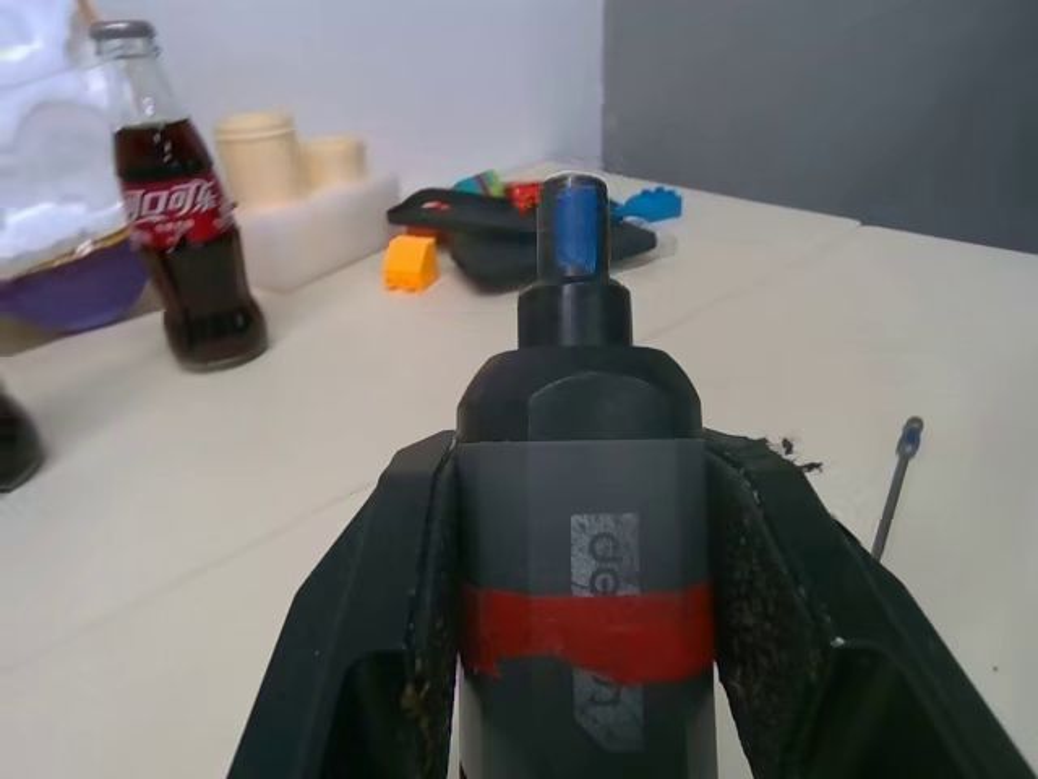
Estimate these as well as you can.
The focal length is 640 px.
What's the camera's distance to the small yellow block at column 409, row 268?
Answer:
19 in
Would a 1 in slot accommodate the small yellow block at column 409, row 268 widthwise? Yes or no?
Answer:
no
